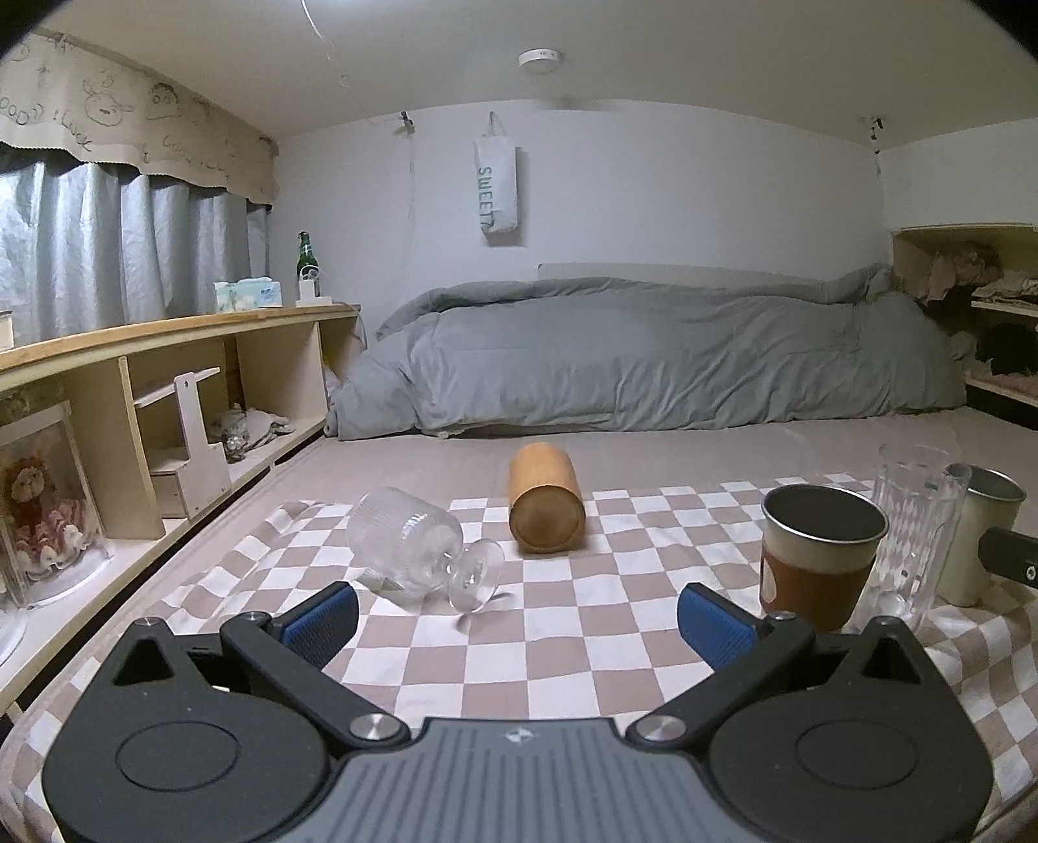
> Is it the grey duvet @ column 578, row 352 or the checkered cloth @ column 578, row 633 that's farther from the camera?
grey duvet
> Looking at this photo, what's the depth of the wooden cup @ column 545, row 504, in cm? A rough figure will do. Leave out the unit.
42
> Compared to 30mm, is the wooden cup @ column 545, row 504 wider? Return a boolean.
true
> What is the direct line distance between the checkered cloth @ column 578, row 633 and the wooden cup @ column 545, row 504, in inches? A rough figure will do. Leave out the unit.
5
